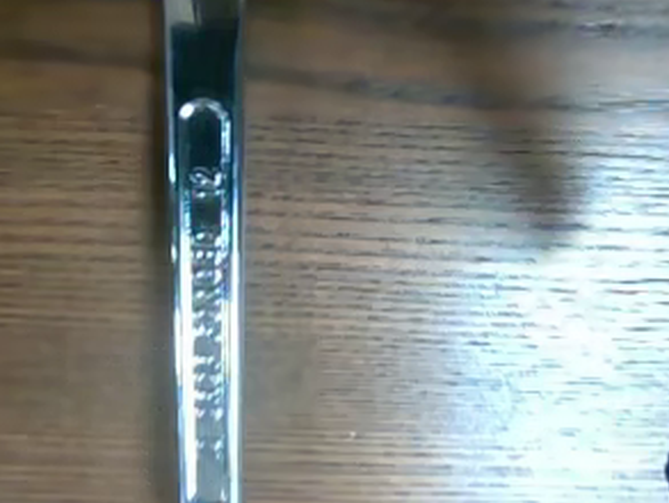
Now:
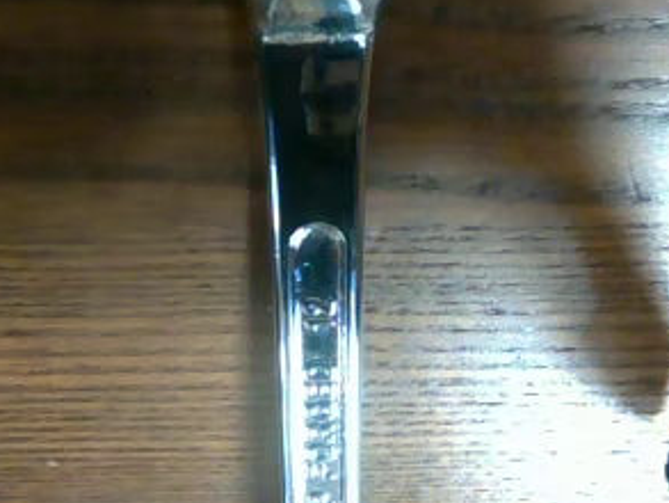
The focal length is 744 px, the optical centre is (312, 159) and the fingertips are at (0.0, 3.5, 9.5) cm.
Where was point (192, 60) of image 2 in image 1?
out of view
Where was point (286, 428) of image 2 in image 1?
[178, 302]
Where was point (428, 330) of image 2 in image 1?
[307, 216]
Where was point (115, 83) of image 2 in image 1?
out of view
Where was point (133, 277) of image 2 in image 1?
[51, 151]
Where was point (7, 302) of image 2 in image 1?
out of view
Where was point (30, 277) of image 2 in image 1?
out of view
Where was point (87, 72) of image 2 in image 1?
out of view
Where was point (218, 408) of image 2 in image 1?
[124, 281]
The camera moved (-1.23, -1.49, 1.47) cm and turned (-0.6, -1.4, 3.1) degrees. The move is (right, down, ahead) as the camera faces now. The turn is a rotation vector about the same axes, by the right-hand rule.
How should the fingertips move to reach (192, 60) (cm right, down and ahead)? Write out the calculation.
Same point in image 1: out of view, so can't triangulate
Estimated depth ≈ 7.9 cm
Right of the camera = (x − centre x) × depth / focal length = (192 − 312) × 7.9 / 744 = -1.3 cm
Down from the camera = (y − centre y) × depth / focal length = (60 − 159) × 7.9 / 744 = -1.1 cm
From the fingertips = (right, down, depth) − fingertips = (-1.3, -1.1, 7.9) − (0.0, 3.5, 9.5) = (-1.3, -4.6, -1.6) cm
Between the fingers? no
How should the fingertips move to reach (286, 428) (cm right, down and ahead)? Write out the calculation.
Same point in image 1: (178, 302)
Lens distortion: small
With the camera's turn undone = (178, 302) rotated by (0.6, 1.4, -3.1) degrees = (205, 300)
Parallax in y = 300 − 428 = -128 px
Pixels from centre = 300 − 159 = 141 px
Depth = (focal length × move down − pixels from centre × move ahead) / parallax = (744 × (-1.49) − 141 × 1.47) / (-128) = (-1108.56 − 207.27) / (-128) = -1315.83 / (-128) = 10.3 cm
Right of the camera = (x − centre x) × depth / focal length = (286 − 312) × 10.3 / 744 = -0.4 cm
Down from the camera = (y − centre y) × depth / focal length = (428 − 159) × 10.3 / 744 = 3.7 cm
From the fingertips = (right, down, depth) − fingertips = (-0.4, 3.7, 10.3) − (0.0, 3.5, 9.5) = (-0.4, 0.2, 0.8) cm
Between the fingers? maybe
